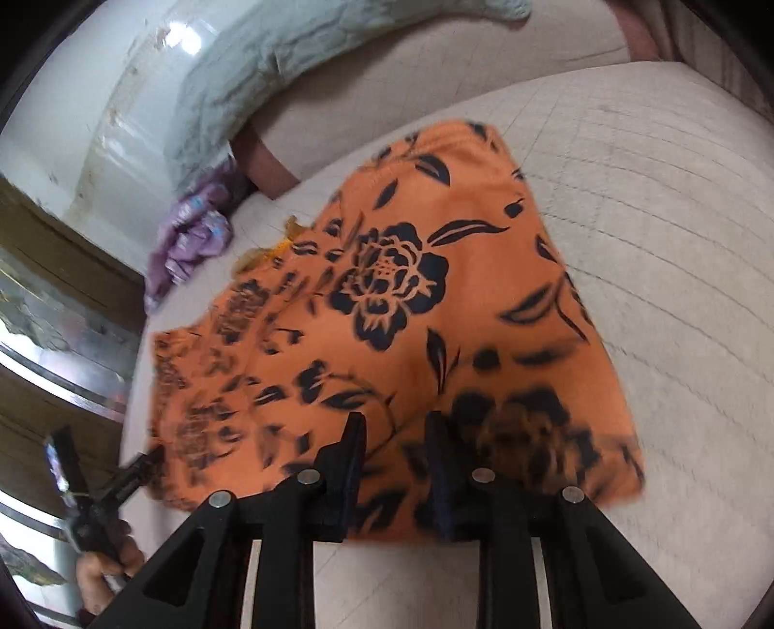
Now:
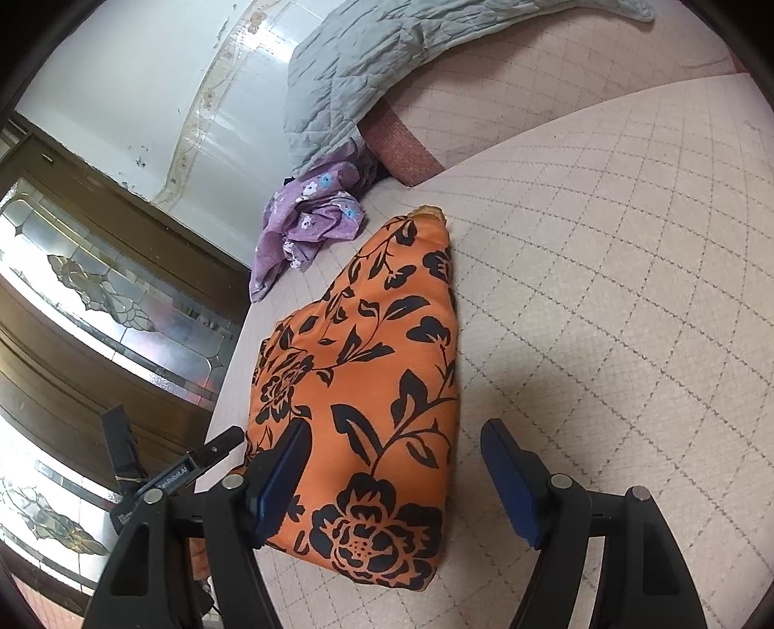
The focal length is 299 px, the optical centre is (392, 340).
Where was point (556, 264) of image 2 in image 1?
hidden
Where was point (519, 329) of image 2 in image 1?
hidden
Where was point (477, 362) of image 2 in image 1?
hidden
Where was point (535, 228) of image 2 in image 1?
hidden
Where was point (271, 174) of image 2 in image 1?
[166, 187]
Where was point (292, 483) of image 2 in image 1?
on the gripper
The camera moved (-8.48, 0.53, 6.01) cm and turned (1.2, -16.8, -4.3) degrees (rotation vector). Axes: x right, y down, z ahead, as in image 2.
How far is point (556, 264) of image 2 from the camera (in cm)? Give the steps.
Match in image 1: hidden, so can't triangulate
Depth ≈ 18.6 cm
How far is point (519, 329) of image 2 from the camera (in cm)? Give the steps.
Match in image 1: hidden, so can't triangulate
Depth ≈ 18.6 cm
